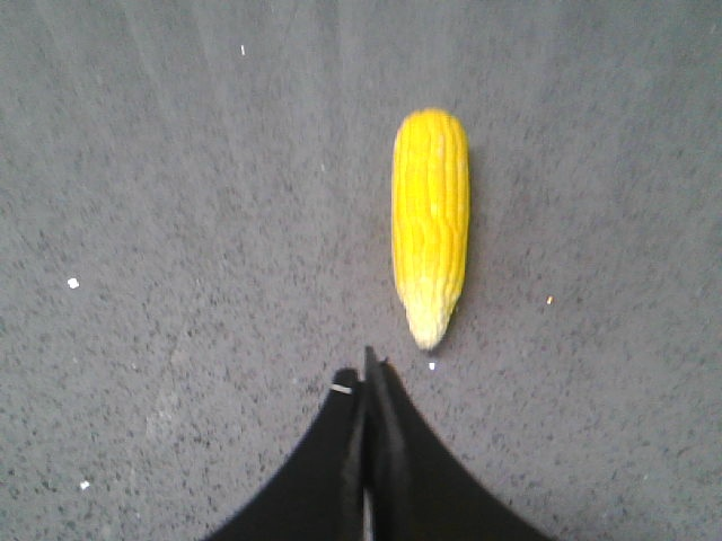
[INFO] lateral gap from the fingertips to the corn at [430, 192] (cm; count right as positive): 4
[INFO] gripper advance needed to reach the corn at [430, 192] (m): 0.23
